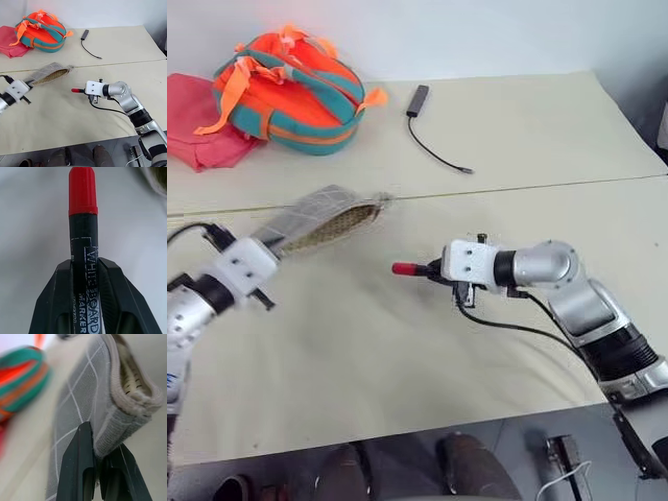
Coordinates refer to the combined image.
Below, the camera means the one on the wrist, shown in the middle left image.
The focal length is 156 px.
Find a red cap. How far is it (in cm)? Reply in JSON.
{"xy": [83, 188], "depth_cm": 8.7}
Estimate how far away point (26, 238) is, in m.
0.120
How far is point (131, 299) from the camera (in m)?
0.062
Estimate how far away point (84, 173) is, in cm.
8.8
